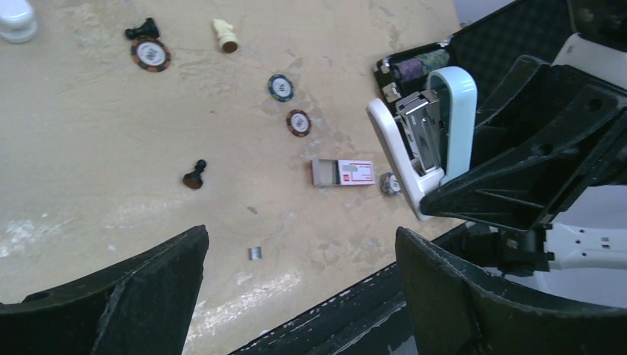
The black chess pawn near <192, 180> — how far ahead of the fingertips along the approach axis (mm)? -> 141 mm more.
Does the black chess pawn near <192, 180> lie left or right of the jaws? -> Confirmed: left.
